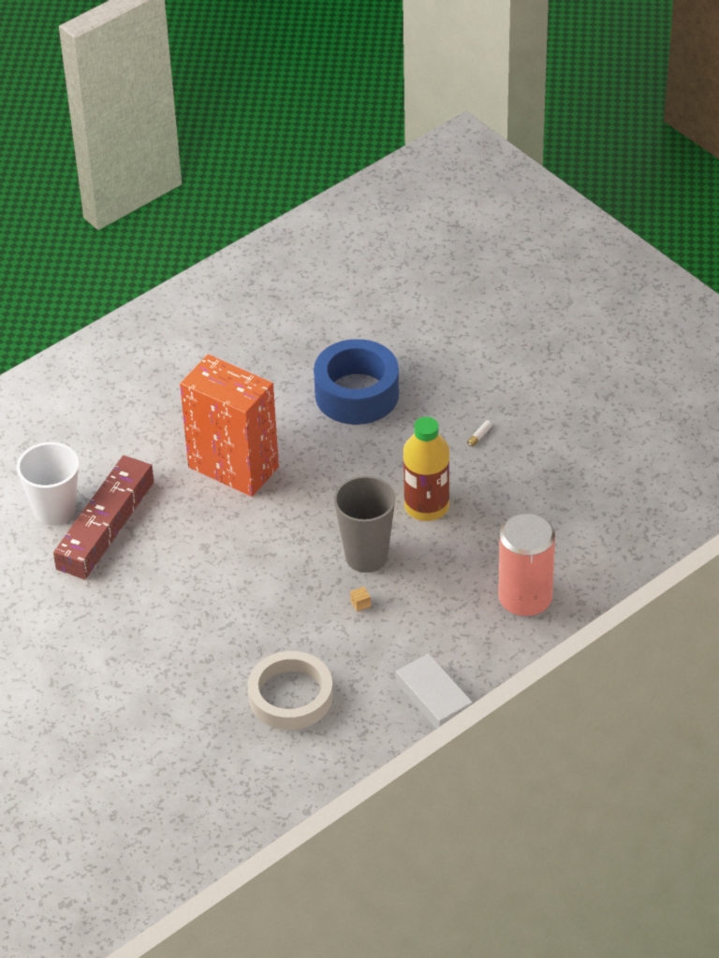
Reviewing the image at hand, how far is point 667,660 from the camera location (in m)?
2.960

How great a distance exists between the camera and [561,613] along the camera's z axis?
131.53 inches

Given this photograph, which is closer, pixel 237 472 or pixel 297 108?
pixel 237 472

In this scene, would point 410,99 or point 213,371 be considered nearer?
point 213,371

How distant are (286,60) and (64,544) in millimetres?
2199

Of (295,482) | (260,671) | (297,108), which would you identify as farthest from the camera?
(297,108)

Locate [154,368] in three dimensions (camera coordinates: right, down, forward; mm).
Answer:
(-274, -148, 3646)

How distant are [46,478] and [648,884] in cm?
91.0

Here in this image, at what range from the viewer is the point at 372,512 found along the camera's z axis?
3390 millimetres

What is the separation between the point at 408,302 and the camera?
372.0 centimetres

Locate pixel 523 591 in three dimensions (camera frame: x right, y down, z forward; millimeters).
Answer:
(198, 136, 3300)

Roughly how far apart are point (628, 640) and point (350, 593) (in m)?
0.563

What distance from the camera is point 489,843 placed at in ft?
9.603

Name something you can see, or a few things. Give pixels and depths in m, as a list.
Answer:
- can [526,564]: 3.263 m

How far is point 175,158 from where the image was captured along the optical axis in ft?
16.658

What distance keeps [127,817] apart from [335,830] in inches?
20.71

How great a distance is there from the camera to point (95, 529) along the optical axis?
11.173ft

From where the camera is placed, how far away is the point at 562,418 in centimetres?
356.5
